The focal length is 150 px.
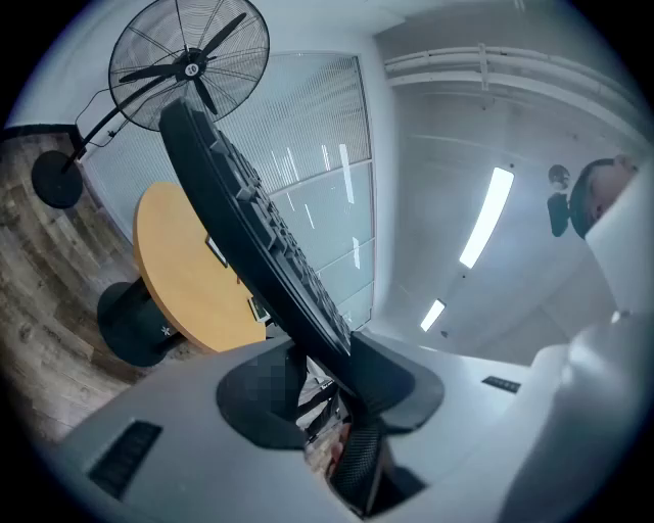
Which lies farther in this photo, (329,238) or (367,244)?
(367,244)

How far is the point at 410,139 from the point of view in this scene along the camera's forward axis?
1.390 m

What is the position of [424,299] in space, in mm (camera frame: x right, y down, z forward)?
(2056, 821, 2903)

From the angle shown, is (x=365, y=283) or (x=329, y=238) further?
(x=365, y=283)

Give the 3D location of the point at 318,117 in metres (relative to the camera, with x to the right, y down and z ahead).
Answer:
(-0.070, -1.117, 0.946)

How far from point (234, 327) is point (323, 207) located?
1.249 metres

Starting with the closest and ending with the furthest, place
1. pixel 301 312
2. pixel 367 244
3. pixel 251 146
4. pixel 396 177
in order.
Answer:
1. pixel 301 312
2. pixel 251 146
3. pixel 396 177
4. pixel 367 244

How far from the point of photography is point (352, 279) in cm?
242.9

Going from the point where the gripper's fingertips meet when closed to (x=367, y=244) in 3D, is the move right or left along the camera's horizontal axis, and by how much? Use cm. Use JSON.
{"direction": "right", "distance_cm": 55.6}

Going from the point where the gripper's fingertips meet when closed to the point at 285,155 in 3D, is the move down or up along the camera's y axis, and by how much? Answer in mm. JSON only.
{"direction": "up", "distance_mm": 859}

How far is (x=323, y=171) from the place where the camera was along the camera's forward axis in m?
1.241

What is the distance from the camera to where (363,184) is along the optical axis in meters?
1.522

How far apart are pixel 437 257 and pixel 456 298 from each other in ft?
2.938

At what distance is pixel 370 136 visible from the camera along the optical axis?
47.31 inches

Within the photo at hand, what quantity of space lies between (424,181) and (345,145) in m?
1.281

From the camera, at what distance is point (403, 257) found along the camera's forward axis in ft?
9.207

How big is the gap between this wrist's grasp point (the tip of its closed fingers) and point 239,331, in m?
0.674

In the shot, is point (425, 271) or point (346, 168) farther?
point (425, 271)

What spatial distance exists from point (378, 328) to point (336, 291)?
118.70 inches

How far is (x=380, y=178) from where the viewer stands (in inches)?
61.39

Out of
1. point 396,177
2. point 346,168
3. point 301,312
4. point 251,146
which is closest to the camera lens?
point 301,312

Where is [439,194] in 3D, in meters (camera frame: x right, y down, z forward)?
(1.505, -0.892, 1.704)

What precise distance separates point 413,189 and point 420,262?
4.270ft

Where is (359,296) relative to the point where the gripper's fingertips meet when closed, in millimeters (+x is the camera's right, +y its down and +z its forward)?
(604, 635, 2783)

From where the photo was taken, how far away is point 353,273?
2336 mm

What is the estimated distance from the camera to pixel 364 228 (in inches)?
75.14

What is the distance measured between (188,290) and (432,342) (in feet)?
15.144
